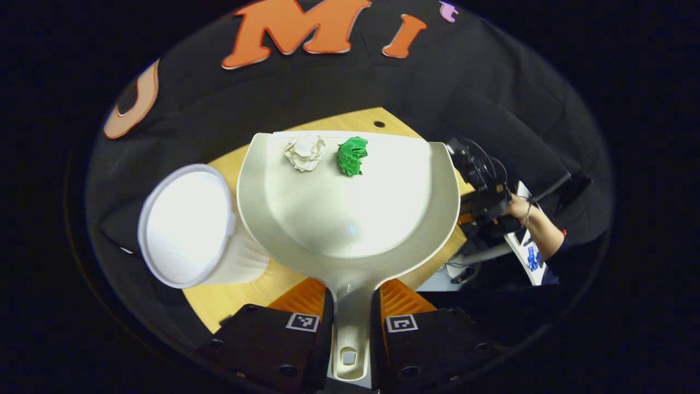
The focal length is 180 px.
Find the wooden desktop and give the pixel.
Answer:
(229, 298)

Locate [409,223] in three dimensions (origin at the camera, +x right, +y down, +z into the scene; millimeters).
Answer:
(55, 26, 151)

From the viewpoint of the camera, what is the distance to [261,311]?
6.2 cm

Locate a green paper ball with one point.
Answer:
(352, 155)

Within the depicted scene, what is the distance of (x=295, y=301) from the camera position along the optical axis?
0.276ft

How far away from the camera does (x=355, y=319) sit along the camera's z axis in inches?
3.37

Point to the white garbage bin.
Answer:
(186,225)

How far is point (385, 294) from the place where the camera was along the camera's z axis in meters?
0.096

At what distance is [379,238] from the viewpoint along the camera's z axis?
14.6 cm

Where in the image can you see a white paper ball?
(304, 151)

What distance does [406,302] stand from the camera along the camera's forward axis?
84 millimetres

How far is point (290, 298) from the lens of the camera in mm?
87

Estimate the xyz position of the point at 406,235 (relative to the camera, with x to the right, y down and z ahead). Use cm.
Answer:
(5.1, 3.7, 14.8)

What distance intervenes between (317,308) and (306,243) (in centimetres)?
7.2

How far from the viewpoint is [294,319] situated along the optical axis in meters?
0.060
